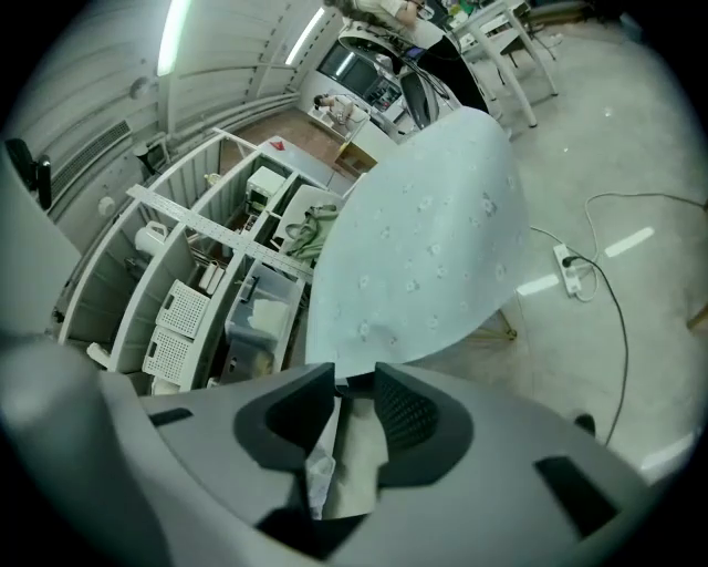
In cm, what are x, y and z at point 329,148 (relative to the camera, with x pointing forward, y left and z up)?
(308.3, 51.3, 292.4)

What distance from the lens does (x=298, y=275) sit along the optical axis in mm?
1070

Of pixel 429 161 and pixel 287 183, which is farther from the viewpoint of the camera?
pixel 287 183

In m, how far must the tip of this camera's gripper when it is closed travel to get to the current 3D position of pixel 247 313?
0.93

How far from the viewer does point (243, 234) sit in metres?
1.05

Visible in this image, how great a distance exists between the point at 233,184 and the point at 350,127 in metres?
2.10

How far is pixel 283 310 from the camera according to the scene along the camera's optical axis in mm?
930

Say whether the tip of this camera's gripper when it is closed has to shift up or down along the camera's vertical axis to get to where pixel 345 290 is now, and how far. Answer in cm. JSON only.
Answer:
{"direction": "up", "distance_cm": 3.6}

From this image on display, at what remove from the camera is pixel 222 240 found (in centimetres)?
83.3

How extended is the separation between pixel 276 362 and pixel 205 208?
1.11m

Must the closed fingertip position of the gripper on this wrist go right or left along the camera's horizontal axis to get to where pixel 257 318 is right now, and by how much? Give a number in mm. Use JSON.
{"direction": "left", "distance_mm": 531}

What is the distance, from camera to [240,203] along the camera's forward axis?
60.53 inches

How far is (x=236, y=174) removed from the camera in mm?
1020

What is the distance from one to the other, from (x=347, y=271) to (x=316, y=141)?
4085 millimetres

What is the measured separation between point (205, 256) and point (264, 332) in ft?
3.31

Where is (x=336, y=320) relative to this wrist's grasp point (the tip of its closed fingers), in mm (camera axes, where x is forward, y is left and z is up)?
(180, 20, -16)

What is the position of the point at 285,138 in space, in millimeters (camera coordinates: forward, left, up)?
(2415, 1237, 2657)

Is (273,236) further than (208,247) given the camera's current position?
No

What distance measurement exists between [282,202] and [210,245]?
785 millimetres

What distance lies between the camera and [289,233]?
104.6 cm

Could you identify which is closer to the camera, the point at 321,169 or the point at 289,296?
the point at 289,296

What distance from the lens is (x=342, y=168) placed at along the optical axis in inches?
114.38

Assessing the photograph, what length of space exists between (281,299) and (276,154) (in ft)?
4.84

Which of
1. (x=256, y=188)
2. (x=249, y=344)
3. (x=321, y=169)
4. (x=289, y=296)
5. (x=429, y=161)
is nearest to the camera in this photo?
(x=429, y=161)

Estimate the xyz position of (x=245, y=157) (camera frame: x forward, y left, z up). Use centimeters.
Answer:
(125.7, 106.8, 123.1)

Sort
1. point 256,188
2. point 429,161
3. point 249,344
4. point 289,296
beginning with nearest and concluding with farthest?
point 429,161, point 249,344, point 289,296, point 256,188

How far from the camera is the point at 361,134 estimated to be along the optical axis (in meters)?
1.84
